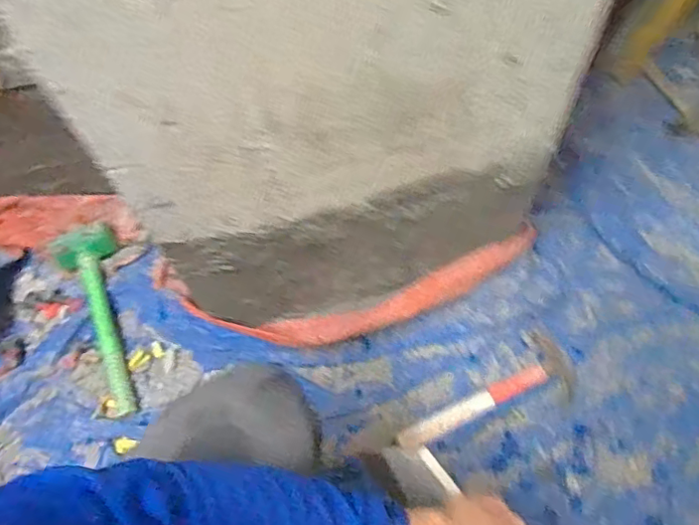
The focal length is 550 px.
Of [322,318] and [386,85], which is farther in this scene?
[322,318]

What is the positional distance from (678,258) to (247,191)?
0.776 metres

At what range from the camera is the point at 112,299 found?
97.6 centimetres

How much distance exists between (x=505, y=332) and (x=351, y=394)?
0.909ft

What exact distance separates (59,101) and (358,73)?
10.32 inches

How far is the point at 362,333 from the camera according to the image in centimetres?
88.7

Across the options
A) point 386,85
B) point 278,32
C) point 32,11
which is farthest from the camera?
point 386,85

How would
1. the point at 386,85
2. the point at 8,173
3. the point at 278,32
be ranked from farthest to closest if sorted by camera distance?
the point at 8,173 > the point at 386,85 > the point at 278,32

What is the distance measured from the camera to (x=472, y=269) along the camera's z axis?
876mm

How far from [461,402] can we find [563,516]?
20.7 cm

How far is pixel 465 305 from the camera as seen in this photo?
2.999 feet

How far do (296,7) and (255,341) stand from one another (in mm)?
541

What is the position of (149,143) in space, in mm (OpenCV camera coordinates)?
(-196, -116, 542)

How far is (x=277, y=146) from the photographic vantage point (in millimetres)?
576

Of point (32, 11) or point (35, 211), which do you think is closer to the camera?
point (32, 11)

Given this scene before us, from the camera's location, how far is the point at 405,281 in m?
0.868

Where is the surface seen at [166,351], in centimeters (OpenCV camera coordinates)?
(-31.1, 15.1, 93.9)

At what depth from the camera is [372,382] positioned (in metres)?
0.891

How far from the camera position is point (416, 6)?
1.569 ft

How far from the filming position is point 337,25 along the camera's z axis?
0.470 m

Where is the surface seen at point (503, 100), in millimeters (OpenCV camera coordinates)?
(165, -172, 591)

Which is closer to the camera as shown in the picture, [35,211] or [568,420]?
[568,420]

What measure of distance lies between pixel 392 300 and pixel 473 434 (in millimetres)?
234
